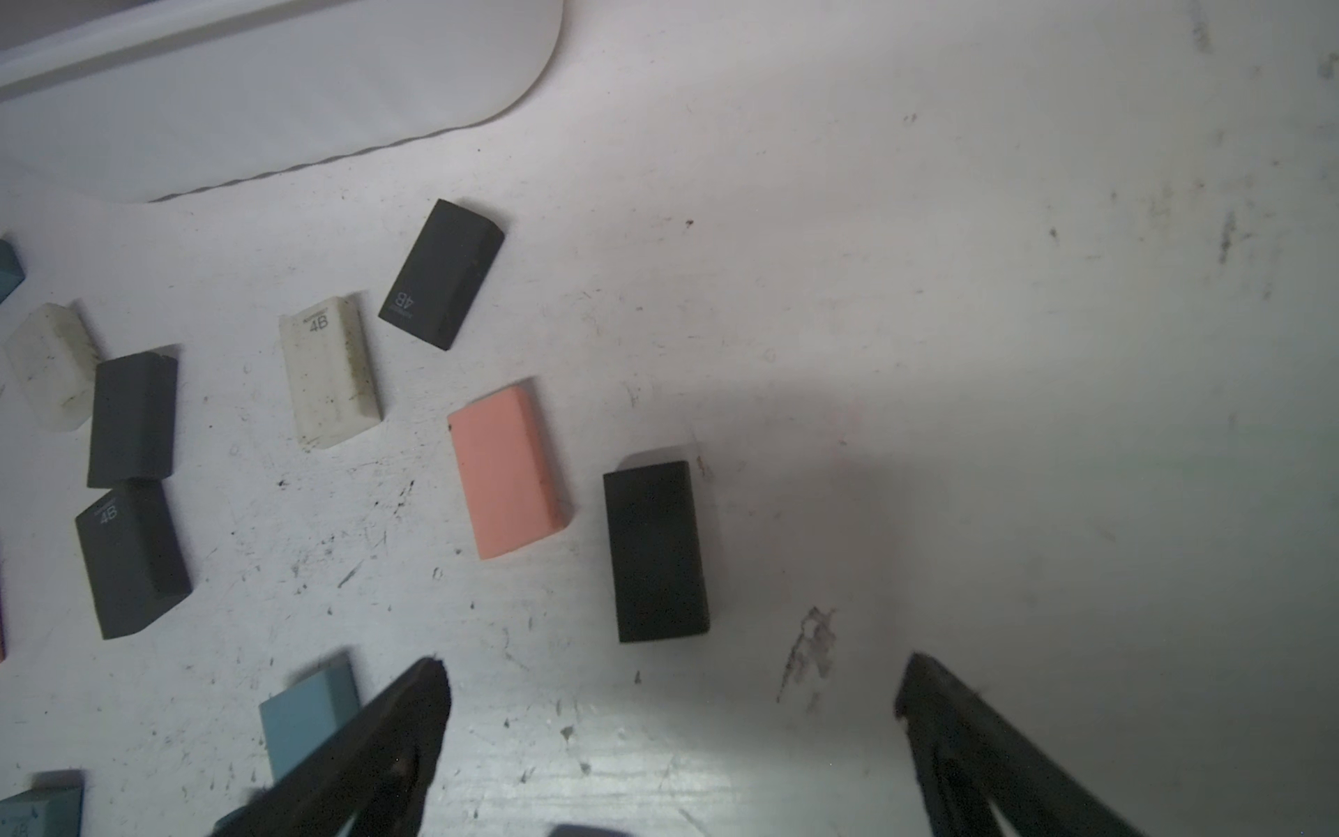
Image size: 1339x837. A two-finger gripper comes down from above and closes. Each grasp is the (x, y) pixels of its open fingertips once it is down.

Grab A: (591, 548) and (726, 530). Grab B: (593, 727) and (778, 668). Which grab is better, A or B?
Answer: A

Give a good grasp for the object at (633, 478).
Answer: [[582, 559], [738, 534]]

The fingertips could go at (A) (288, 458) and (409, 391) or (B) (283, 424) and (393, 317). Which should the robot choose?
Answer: A

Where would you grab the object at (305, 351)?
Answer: [[275, 382], [404, 359]]

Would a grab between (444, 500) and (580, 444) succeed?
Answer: Yes

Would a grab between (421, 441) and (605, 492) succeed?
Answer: No

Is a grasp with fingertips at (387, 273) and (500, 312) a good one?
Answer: Yes

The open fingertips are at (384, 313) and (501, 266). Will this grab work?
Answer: No

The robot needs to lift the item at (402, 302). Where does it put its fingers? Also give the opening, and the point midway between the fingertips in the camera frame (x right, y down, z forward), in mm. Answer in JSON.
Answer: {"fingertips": [[396, 261], [491, 321]], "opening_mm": 47, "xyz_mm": [-81, -41, 167]}

